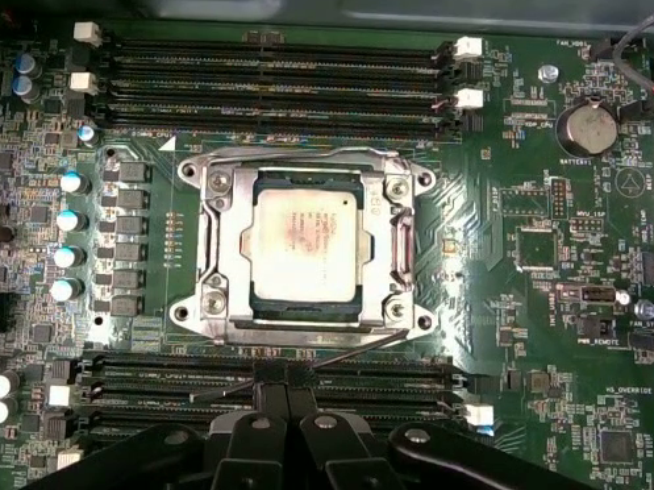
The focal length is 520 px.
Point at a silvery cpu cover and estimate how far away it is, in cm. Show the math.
Position in the image: (215, 243)
Edges: (198, 254), (413, 254)
Size in pixels = 413 - 198 = 215 px
Real size ~ 8.3 cm
Distance = focal length * real size / size in pixels = 520 * 8.3 / 215 = 20.1 cm
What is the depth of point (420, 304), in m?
0.203
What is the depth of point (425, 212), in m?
0.207
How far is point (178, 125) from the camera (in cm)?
20.9
